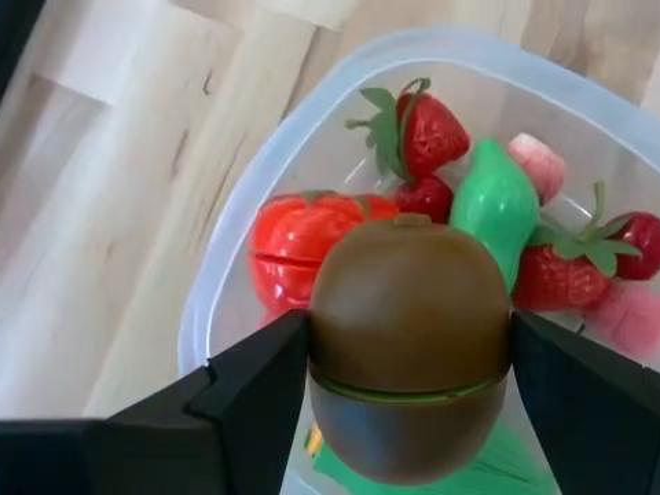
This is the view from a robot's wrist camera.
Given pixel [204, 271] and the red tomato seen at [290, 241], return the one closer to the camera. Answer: the red tomato seen at [290, 241]
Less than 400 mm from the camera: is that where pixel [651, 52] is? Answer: yes
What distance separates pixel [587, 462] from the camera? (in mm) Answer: 70 mm
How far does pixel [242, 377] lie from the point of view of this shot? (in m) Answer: 0.072 m
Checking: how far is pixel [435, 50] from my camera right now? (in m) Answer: 0.196 m
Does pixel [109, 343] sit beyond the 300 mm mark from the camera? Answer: no
